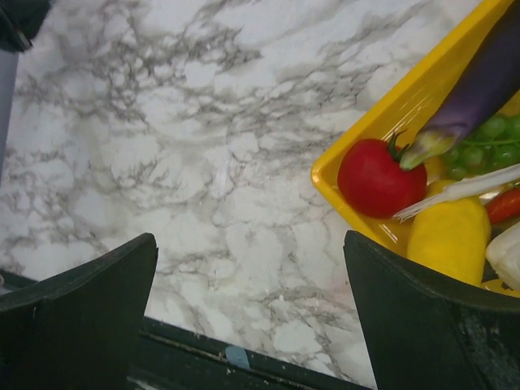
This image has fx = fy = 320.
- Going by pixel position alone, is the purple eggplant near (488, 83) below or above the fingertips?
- above
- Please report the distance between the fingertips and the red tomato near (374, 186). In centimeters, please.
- approx. 17.0 cm
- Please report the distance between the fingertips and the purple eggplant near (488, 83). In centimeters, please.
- approx. 24.7 cm
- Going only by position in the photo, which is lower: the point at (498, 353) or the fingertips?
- the point at (498, 353)
